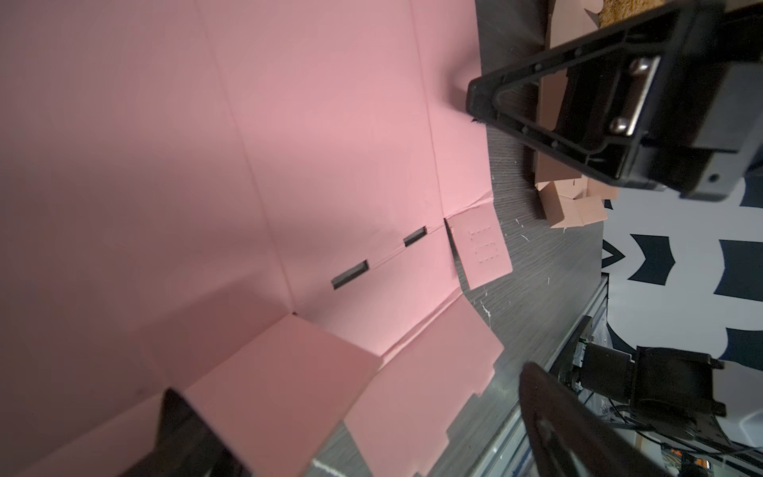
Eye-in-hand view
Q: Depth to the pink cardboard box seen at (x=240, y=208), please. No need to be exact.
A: 9 centimetres
